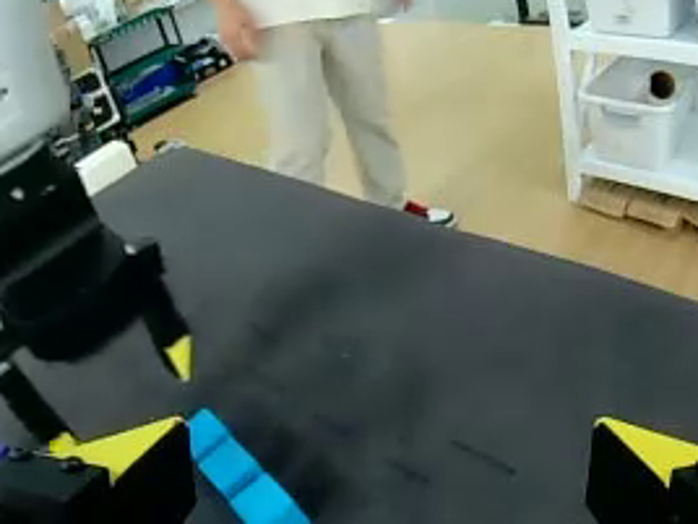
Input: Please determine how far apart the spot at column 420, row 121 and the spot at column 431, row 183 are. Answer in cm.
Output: roughly 54 centimeters
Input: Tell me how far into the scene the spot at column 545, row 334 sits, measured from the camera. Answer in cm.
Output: roughly 37 centimeters
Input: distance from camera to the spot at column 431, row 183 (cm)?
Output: roughly 195 centimeters
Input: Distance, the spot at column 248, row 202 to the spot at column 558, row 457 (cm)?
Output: roughly 47 centimeters
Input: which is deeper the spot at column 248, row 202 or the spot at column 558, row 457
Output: the spot at column 248, row 202
